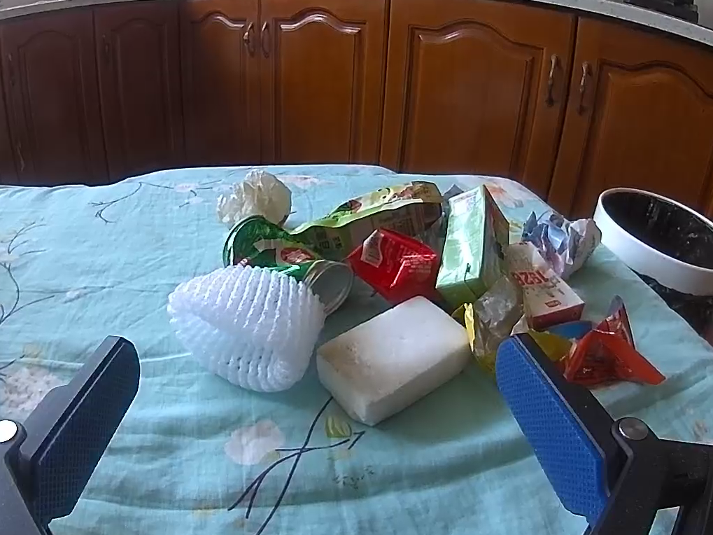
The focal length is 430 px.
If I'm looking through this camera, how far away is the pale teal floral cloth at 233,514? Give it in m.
~0.176 m
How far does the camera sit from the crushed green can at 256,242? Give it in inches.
~13.0 in
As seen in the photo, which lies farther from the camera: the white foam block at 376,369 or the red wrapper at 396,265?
The red wrapper
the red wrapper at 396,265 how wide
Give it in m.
~0.071 m
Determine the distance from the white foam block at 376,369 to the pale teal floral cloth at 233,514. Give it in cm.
~11.3 cm
